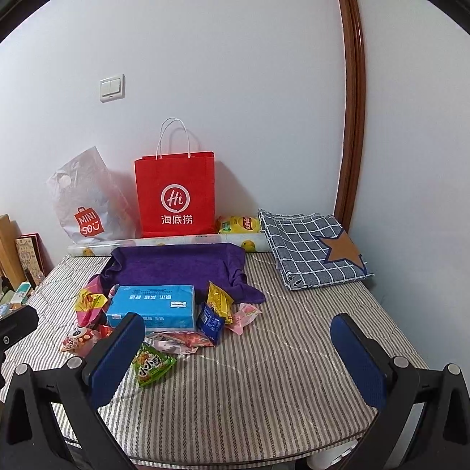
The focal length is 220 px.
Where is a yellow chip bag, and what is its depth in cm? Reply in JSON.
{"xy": [218, 299], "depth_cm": 39.9}
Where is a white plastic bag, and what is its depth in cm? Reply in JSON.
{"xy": [92, 209], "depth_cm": 54.3}
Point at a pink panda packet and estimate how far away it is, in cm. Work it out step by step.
Position in the image: (246, 312)
Opposite edges: (232, 331), (252, 305)
Apparent size = sqrt((252 - 232)^2 + (331 - 305)^2) = 33 px
Actual size ≈ 6.1 cm
Distance = focal length * actual size / apparent size = 220 * 6.1 / 33 = 40.7 cm
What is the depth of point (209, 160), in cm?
55.0
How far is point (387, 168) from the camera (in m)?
0.510
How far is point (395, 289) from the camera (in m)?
0.513
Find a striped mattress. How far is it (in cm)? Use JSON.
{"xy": [270, 395], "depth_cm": 27.4}
